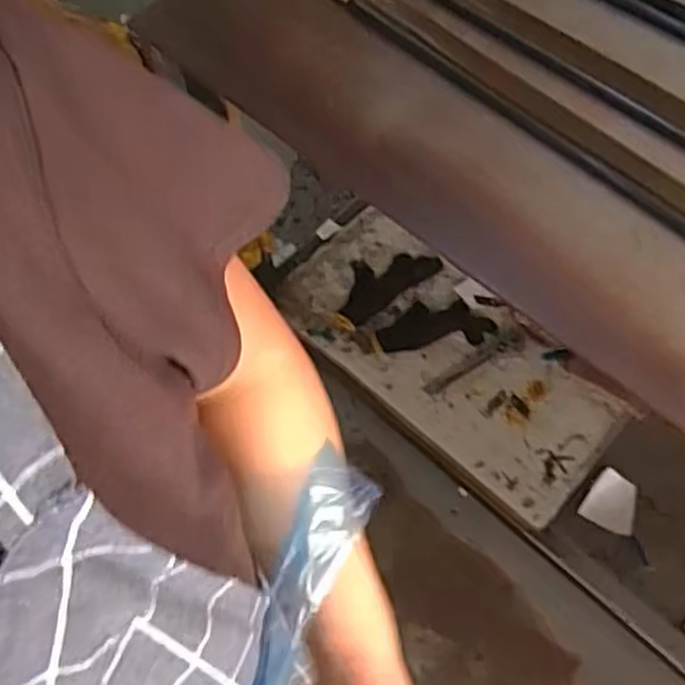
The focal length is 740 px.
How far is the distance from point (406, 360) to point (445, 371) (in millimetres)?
68

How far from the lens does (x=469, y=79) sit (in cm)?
74.4

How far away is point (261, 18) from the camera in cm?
83.4

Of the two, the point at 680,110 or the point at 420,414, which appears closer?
the point at 680,110

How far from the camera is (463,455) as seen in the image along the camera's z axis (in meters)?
1.154

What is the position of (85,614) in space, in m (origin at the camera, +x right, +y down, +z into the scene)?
(-0.073, 0.077, 0.224)

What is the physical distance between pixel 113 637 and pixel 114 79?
165 mm

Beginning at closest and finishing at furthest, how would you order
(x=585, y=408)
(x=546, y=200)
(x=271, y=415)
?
(x=271, y=415), (x=546, y=200), (x=585, y=408)

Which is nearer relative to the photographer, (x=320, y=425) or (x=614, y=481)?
(x=320, y=425)

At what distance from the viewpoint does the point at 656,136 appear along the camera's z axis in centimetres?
69.1

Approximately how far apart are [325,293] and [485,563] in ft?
1.776

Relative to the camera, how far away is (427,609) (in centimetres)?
127.7

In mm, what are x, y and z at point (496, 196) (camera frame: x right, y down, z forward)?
(145, -138, 682)

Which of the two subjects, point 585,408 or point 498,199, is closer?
point 498,199

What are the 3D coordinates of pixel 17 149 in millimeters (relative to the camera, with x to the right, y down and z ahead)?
(-78, -47, 179)

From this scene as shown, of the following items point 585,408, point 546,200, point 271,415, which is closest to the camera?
point 271,415

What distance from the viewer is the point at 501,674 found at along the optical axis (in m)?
1.216

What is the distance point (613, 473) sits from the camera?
1.284m

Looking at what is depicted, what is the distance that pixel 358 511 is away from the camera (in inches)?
16.77

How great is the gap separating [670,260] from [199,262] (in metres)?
0.491

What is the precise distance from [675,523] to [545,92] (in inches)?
33.85

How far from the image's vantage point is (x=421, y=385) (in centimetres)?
121.8

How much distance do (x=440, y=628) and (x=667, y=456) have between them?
1.586ft
